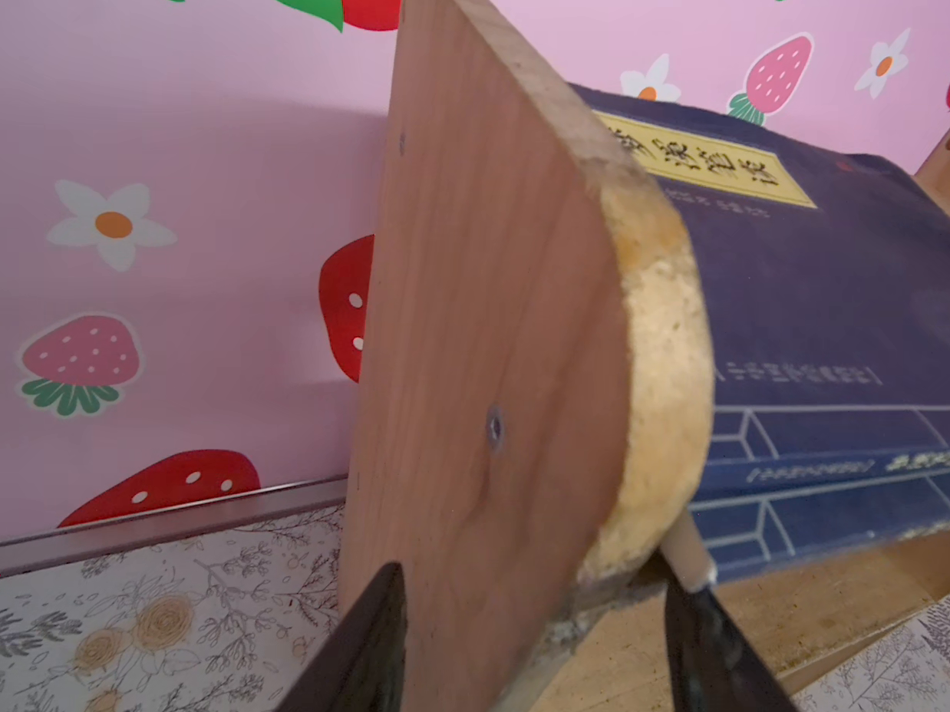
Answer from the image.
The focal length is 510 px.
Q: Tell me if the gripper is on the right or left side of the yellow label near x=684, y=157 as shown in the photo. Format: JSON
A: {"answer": "left"}
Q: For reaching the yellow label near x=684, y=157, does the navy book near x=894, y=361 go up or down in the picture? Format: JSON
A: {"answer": "up"}
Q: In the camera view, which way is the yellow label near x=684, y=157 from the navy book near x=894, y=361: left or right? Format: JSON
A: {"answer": "left"}
